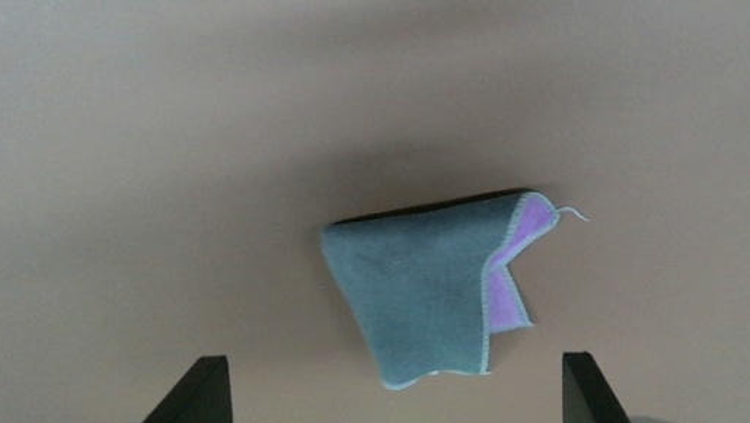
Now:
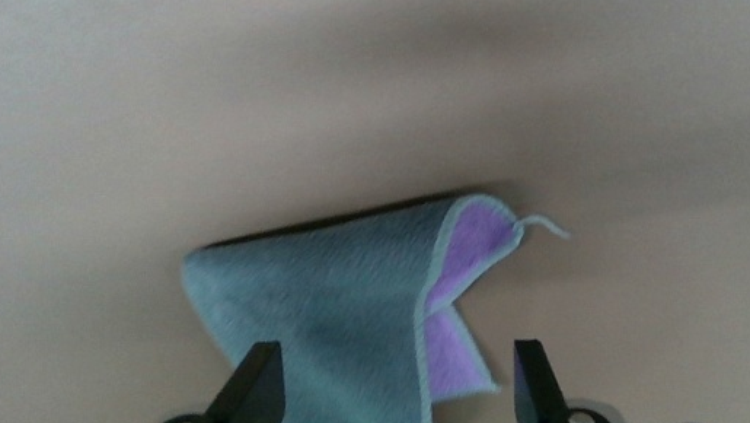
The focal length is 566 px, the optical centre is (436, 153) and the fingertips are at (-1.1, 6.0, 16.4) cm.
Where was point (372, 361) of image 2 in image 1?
[454, 301]
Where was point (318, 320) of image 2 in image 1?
[425, 272]
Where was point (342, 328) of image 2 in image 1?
[438, 278]
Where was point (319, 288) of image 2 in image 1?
[431, 250]
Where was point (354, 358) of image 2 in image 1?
[443, 298]
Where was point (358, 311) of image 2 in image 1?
[450, 267]
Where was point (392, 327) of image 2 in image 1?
[467, 279]
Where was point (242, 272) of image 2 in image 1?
[372, 239]
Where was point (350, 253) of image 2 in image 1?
[452, 228]
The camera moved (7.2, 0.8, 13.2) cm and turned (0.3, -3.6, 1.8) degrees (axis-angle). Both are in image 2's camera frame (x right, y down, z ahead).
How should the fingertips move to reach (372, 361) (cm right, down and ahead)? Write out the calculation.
In image 1: (454, 301)
Lens distortion: small
Corrected for the turn = (454, 301) rotated by (-0.3, 3.6, -1.8) degrees = (494, 304)
Shift in x = 494 - 372 = 122 px
Pixels from centre = 494 - 436 = 58 px
Depth = (focal length × move right - pixels from centre × move ahead) / shift = (566 × 7.2 - 58 × 13.2) / 122 = (4075.2 - 765.6) / 122 = 3309.6 / 122 = 27.1 cm
Right of the camera = (x - centre x) × depth / focal length = (372 - 436) × 27.1 / 566 = -3.1 cm
Down from the camera = (y - centre y) × depth / focal length = (361 - 153) × 27.1 / 566 = 10.0 cm
From the fingertips = (right, down, depth) - fingertips = (-3.1, 10.0, 27.1) - (-1.1, 6.0, 16.4) = (-2.0, 4.0, 10.7) cm
Is that point where the fingertips would close? no
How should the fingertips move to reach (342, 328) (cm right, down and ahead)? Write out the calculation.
In image 1: (438, 278)
Lens distortion: small
Corrected for the turn = (438, 278) rotated by (-0.3, 3.6, -1.8) degrees = (478, 281)
Shift in x = 478 - 342 = 136 px
Pixels from centre = 478 - 436 = 42 px
Depth = (focal length × move right - pixels from centre × move ahead) / shift = (566 × 7.2 - 42 × 13.2) / 136 = (4075.2 - 554.4) / 136 = 3520.8 / 136 = 25.9 cm
Right of the camera = (x - centre x) × depth / focal length = (342 - 436) × 25.9 / 566 = -4.3 cm
Down from the camera = (y - centre y) × depth / focal length = (328 - 153) × 25.9 / 566 = 8.0 cm
From the fingertips = (right, down, depth) - fingertips = (-4.3, 8.0, 25.9) - (-1.1, 6.0, 16.4) = (-3.2, 2.0, 9.5) cm
Is that point where the fingertips would close? no
